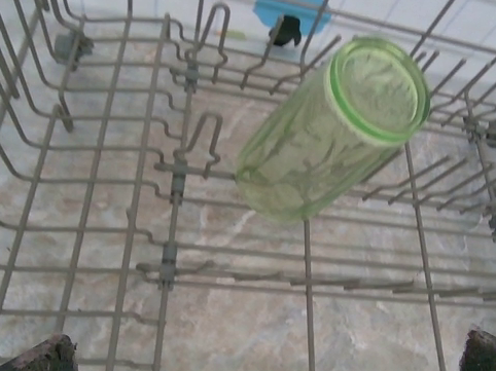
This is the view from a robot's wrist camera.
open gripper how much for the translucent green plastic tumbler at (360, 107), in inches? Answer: 2.6 in.
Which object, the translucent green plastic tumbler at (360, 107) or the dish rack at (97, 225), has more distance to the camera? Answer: The dish rack.
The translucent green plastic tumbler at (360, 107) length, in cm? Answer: 14.6 cm.
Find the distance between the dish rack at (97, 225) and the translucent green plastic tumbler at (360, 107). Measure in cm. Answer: 23.1 cm.
